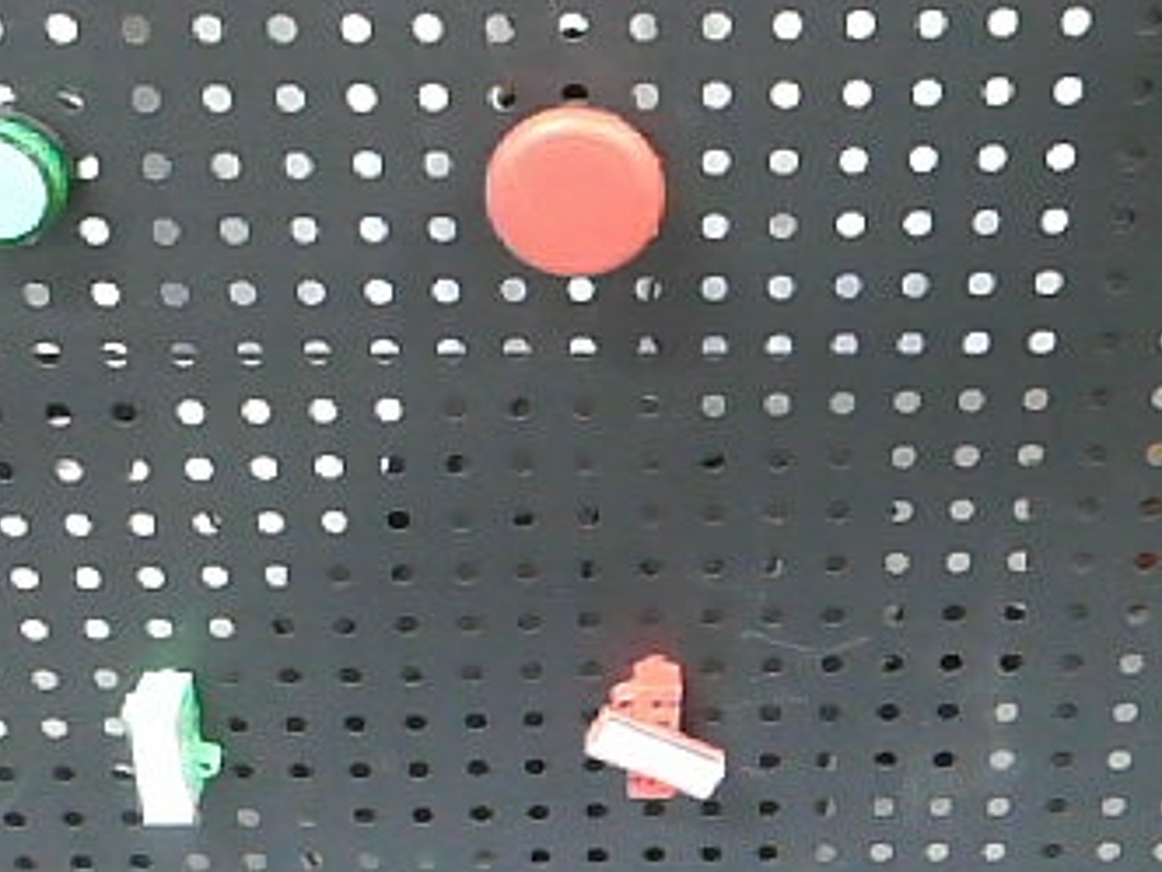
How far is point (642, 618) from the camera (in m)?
0.45
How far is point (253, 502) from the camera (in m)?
0.43
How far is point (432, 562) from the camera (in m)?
0.44
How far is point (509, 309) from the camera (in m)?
0.41
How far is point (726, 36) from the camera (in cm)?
38.0
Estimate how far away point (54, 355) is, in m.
0.41
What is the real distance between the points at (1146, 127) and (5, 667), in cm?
31.8
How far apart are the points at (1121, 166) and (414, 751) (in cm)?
23.8
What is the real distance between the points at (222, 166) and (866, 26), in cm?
14.8
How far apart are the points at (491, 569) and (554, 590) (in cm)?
1.7
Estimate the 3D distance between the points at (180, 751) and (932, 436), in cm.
20.8
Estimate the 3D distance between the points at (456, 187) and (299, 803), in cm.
18.5
